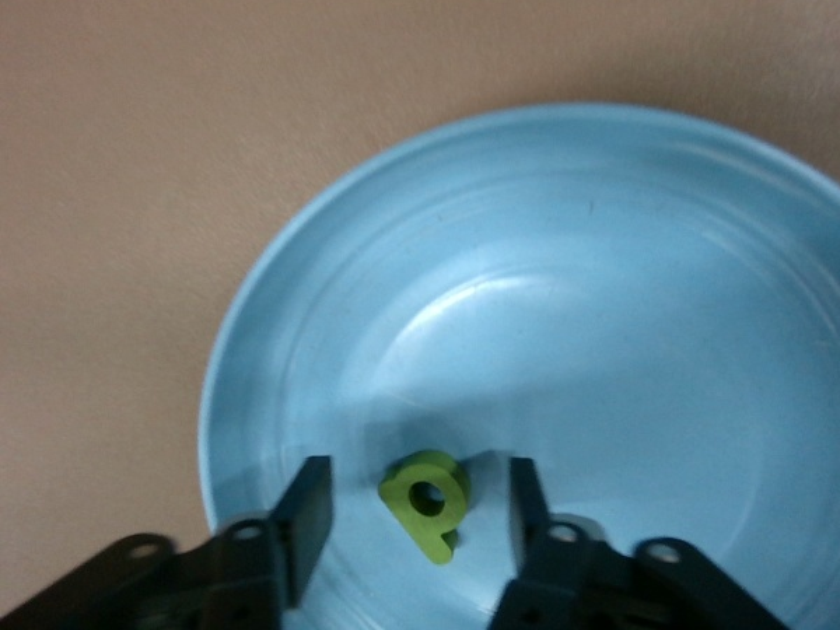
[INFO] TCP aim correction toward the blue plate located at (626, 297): right by 5.8 cm / up by 6.4 cm
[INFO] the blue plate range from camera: 14.9 cm
